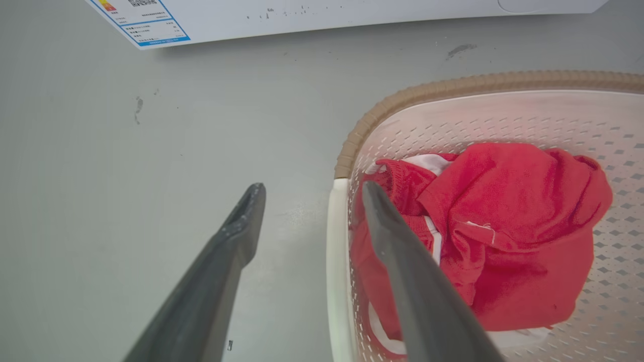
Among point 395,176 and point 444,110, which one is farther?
point 395,176

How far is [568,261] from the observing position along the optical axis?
21.6 cm

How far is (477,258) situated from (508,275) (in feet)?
0.145

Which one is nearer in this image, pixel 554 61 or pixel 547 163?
pixel 547 163

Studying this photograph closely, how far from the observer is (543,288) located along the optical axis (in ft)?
0.715

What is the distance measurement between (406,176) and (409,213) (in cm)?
4.1

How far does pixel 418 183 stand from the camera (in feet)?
0.835

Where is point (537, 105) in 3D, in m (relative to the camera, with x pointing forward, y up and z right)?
(0.196, 0.055, 0.179)

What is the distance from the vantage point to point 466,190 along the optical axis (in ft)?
0.811

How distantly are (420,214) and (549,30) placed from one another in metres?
0.368

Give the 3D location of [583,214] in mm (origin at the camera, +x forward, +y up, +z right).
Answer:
(216, -40, 245)

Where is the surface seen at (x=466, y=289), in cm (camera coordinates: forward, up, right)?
(21.9, -10.7, 13.2)

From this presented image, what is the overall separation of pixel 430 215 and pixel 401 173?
5.3cm

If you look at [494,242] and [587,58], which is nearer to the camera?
[494,242]

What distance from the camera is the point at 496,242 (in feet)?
0.725

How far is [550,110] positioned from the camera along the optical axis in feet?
0.661

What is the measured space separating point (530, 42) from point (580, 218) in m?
0.270

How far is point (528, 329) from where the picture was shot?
0.787 feet

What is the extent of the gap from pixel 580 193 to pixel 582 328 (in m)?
0.141

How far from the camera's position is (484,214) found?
0.235 m

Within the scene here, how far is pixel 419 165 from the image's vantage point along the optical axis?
10.63 inches
